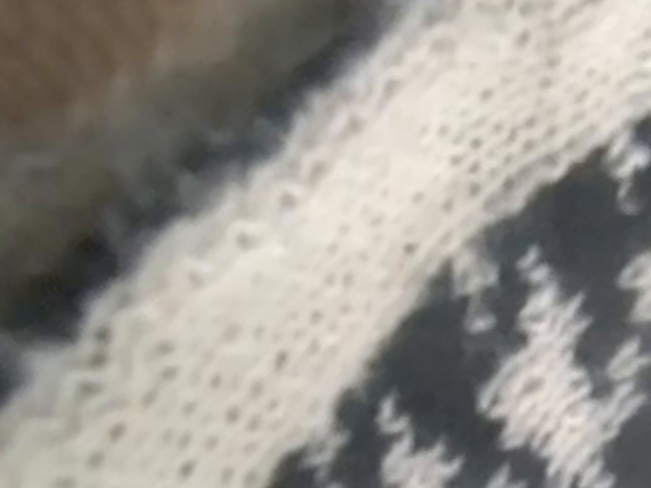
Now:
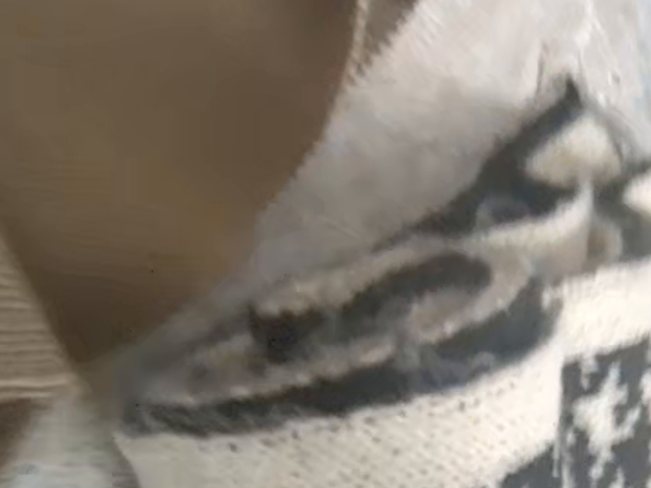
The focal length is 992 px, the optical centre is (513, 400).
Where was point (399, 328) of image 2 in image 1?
moved
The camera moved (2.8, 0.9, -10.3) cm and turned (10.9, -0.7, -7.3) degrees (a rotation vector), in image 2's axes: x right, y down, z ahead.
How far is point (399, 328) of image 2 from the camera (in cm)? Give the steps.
Match in image 1: it moved, so can't triangulate
Depth by eye ≈ 16.2 cm
